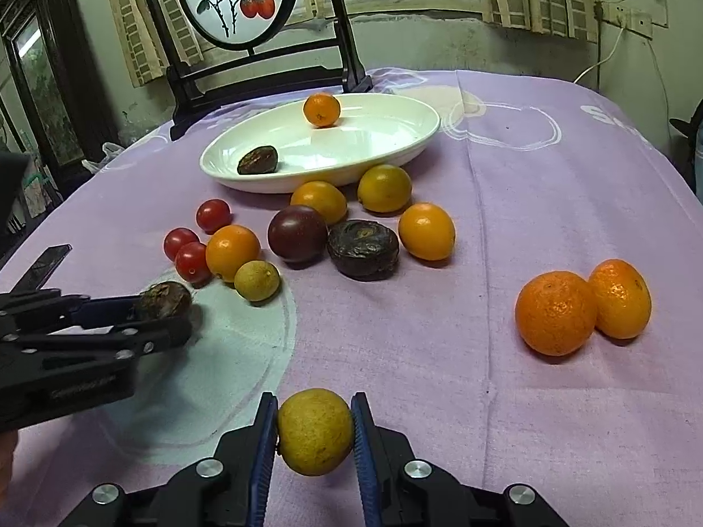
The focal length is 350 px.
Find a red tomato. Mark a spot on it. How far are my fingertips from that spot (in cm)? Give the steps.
Where the fingertips would meet: pixel (317, 411), depth ≈ 12.9 cm
Red tomato: pixel (192, 268), depth ≈ 23.3 cm
Ahead = object depth - fingertip depth = 23.3 - 12.9 = 10.4 cm
Right of the fingertips ≈ -8.7 cm
Down from the fingertips ≈ -6.9 cm
Straight-line distance = sqrt(ahead^2 + right^2 + down^2) = sqrt(10.4^2 + (-8.7)^2 + (-6.9)^2) = 15.2 cm
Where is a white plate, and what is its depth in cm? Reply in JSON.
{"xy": [380, 127], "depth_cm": 35.9}
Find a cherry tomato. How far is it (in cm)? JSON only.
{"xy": [214, 214], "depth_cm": 27.8}
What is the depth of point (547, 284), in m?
0.14
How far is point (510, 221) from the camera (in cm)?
21.5
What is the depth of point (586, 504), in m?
0.10
